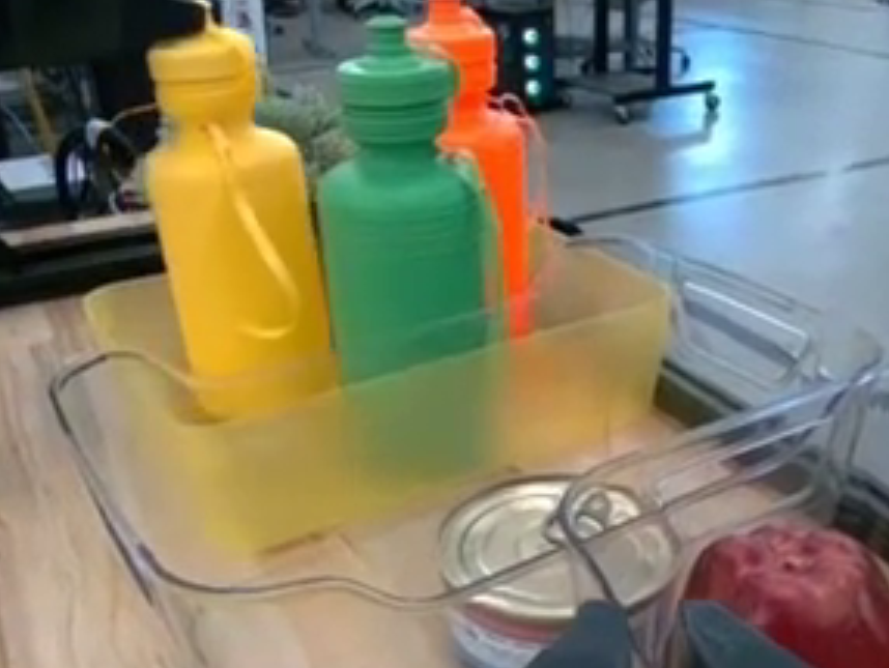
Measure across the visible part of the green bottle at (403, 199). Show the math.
Actual span ~ 14.1 cm
Endpoints: (381, 20), (423, 362)
Apparent span = sqrt((423 - 381)**2 + (362 - 20)**2) = 345 px
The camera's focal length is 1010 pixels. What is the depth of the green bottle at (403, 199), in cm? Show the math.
Depth = focal length * actual span / apparent span = 1010 * 14.1 / 345 = 41.3 cm
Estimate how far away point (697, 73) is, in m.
5.558
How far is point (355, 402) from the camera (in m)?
0.421
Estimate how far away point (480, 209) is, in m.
0.434
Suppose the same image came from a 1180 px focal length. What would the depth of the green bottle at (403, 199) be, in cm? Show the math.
Depth = focal length * actual span / apparent span = 1180 * 14.1 / 345 = 48.2 cm
